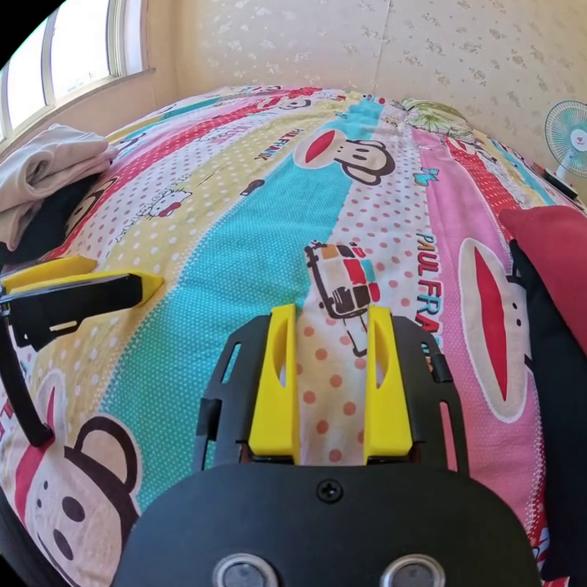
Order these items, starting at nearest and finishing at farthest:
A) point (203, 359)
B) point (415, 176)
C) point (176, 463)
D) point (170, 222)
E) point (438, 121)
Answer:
point (176, 463), point (203, 359), point (170, 222), point (415, 176), point (438, 121)

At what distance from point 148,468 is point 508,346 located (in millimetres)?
312

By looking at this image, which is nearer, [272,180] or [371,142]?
[272,180]

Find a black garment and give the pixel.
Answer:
(574, 421)

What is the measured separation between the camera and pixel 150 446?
0.118 m

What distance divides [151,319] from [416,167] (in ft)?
1.597

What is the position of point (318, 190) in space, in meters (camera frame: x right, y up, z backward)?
(0.031, 0.140, -0.296)

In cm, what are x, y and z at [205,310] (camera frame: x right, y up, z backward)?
(-7.1, -1.2, -18.0)

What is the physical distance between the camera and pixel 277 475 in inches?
1.78

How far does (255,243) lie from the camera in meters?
0.226

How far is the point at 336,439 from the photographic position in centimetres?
12.8

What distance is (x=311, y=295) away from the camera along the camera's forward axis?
19.3 centimetres

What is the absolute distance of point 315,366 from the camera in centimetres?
15.8

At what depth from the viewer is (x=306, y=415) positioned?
138 mm

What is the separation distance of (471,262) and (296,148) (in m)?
0.346

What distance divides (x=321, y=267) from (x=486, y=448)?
0.673 ft

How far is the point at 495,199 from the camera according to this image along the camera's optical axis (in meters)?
0.312

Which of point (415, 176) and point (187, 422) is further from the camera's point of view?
point (415, 176)
